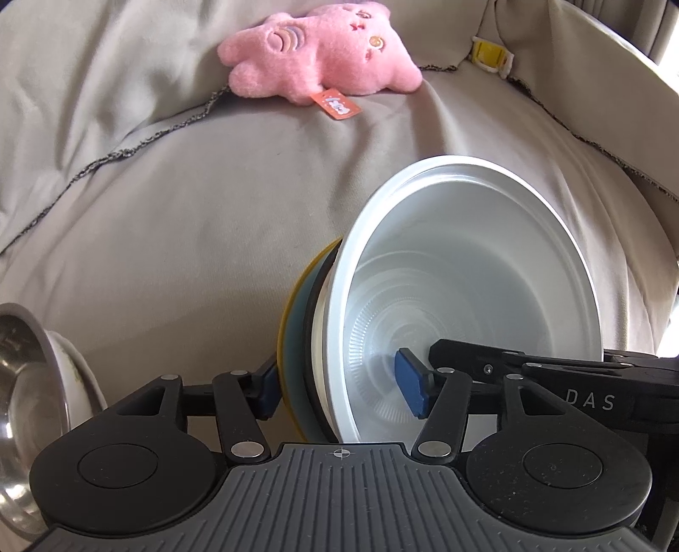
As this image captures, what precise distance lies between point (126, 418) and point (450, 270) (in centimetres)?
15.0

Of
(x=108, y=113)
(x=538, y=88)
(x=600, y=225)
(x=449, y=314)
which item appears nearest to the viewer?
(x=449, y=314)

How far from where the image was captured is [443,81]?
1.247 feet

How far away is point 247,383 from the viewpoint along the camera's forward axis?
0.098 m

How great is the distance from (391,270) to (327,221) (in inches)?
4.58

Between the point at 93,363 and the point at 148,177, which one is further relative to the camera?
the point at 148,177

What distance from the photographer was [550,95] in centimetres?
38.4

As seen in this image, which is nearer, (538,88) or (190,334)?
(190,334)

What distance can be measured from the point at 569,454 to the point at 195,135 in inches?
15.09

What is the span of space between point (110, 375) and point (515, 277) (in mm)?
276

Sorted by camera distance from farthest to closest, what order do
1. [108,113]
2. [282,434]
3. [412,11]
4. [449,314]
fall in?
[412,11] → [108,113] → [282,434] → [449,314]

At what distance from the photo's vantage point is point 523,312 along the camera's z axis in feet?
0.478

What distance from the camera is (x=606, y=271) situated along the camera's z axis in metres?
0.256

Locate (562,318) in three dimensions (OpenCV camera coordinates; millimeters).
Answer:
(110, 19, 130)

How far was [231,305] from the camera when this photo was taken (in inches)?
8.59

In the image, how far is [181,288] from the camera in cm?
22.1

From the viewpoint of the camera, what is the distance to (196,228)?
24.5cm

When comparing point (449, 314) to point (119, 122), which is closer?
point (449, 314)

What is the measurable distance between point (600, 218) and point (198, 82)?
51.7 cm

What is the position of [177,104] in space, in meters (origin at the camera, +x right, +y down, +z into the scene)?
(-0.204, -0.219, 0.313)

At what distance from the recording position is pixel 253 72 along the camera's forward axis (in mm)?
285

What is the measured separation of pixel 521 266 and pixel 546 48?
0.513 m

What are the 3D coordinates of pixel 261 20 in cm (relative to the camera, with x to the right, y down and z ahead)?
(-10.0, -32.6, 28.9)
